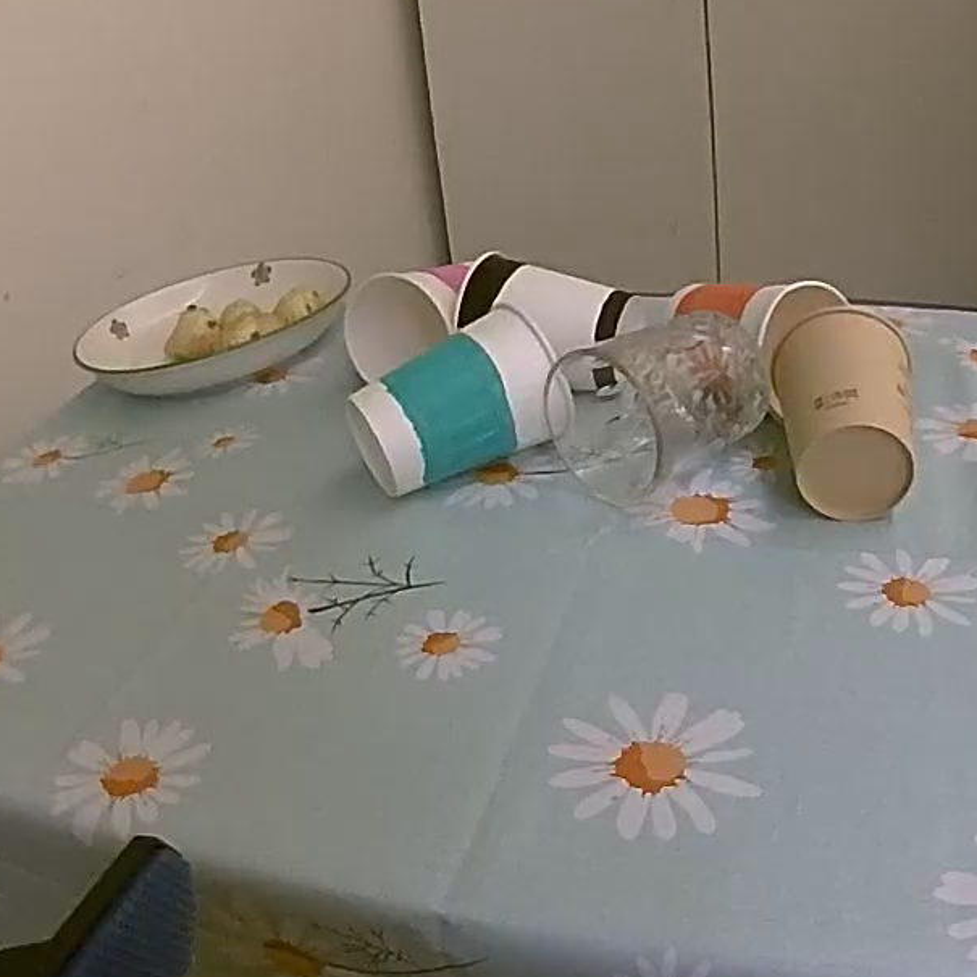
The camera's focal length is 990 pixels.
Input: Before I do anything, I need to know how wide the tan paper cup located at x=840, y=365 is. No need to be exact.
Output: Around 6 cm
